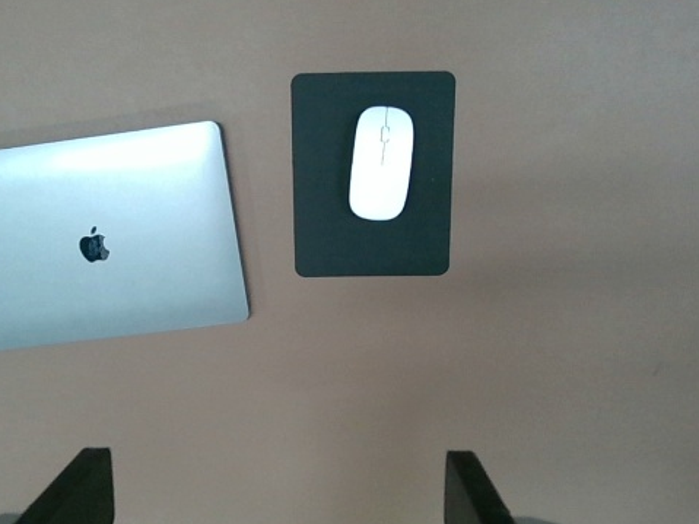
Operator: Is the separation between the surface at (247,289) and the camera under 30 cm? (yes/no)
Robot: no
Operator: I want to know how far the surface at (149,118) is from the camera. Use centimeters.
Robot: 56.3 cm
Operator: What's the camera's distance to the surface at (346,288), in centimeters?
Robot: 61.4 cm
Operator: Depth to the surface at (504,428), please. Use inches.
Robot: 26.0 in
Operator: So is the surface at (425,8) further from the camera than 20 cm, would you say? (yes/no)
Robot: yes
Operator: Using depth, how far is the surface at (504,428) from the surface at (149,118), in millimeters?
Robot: 518 mm
